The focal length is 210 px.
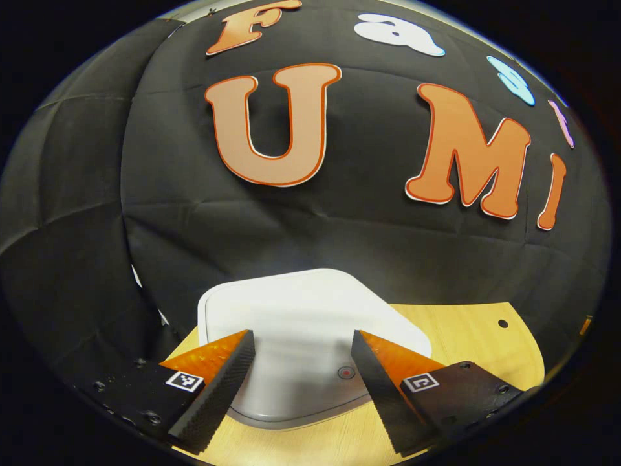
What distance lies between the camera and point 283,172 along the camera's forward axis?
43.2 cm

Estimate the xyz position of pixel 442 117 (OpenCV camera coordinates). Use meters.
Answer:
(0.284, -0.284, 0.311)

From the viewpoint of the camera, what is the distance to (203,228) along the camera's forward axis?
53.5 centimetres

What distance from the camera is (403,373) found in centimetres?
7.6

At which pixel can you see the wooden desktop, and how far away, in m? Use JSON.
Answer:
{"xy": [464, 336], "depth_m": 0.445}

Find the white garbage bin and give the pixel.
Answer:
[302,331]

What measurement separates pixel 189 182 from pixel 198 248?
0.766 ft

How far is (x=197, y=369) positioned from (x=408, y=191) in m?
0.474

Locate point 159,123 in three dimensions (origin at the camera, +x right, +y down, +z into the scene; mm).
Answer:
(-415, -353, 384)

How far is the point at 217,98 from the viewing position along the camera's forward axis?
1.203 ft

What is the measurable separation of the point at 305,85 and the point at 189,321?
0.990 m

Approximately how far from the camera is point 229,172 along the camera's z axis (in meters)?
0.466

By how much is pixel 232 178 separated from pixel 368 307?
1.436ft

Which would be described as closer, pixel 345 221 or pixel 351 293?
pixel 351 293

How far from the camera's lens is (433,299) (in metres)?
0.583

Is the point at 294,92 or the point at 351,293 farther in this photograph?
the point at 294,92

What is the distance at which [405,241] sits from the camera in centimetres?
48.3

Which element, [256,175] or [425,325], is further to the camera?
[425,325]

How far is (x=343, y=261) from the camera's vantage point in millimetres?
547
